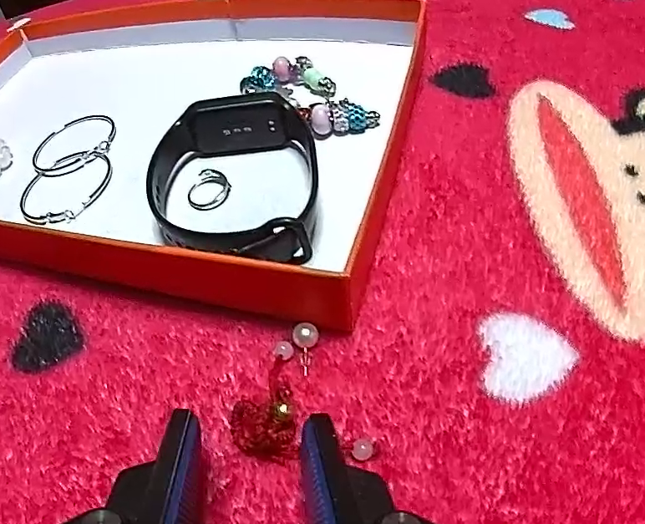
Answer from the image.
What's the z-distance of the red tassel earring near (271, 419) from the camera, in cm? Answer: About 13 centimetres
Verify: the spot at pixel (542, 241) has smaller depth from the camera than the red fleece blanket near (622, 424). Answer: No
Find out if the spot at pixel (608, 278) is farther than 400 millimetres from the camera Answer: No
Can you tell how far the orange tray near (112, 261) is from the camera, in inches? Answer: About 6 inches
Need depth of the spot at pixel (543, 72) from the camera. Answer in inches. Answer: About 9 inches
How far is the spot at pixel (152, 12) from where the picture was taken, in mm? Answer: About 286 millimetres
